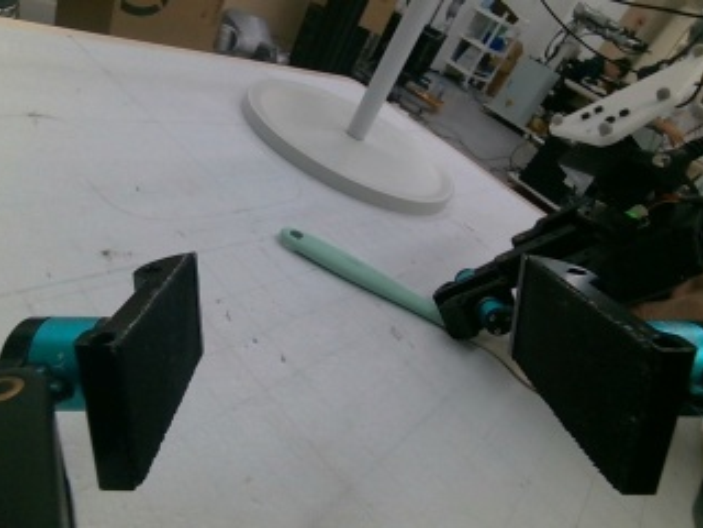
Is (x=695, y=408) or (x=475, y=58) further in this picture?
(x=475, y=58)

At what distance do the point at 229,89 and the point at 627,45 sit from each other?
436.9 centimetres

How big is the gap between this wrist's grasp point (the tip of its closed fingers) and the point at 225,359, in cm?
9.2

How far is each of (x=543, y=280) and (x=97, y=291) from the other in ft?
0.531

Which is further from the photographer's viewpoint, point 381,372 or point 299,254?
point 299,254

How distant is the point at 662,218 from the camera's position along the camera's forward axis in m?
0.245

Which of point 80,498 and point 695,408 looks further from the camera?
point 80,498

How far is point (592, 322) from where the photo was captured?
0.264ft

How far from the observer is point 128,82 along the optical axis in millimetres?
338

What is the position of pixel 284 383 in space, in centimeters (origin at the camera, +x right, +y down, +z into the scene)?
(-2.7, 4.8, 19.1)

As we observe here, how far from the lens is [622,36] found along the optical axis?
3861 millimetres

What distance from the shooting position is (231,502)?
0.144 metres

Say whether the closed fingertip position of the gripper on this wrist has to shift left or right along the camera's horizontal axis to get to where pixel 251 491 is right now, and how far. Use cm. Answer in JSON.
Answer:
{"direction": "left", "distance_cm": 3.2}

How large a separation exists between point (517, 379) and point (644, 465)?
212 mm

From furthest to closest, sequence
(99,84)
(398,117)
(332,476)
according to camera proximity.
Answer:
1. (398,117)
2. (99,84)
3. (332,476)

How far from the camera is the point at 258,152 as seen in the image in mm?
345

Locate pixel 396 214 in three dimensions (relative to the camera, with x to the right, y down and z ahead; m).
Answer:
(0.034, -0.039, 0.377)

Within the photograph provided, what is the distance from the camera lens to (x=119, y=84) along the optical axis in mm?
329

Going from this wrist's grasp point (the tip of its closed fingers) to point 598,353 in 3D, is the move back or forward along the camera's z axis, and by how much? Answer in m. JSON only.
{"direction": "back", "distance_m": 0.035}

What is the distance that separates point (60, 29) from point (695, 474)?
524 mm

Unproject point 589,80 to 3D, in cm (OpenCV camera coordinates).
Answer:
(194.2, -150.5, 405.6)

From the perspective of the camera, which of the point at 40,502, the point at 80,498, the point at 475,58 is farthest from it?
the point at 475,58

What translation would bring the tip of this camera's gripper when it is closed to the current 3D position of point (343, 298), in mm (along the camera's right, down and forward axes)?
(-5, 11, 142)

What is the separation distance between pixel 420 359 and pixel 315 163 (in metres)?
0.174

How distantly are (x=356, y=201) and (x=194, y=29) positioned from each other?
176.6cm

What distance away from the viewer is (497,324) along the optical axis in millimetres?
260

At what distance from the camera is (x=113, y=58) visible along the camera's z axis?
0.360 metres
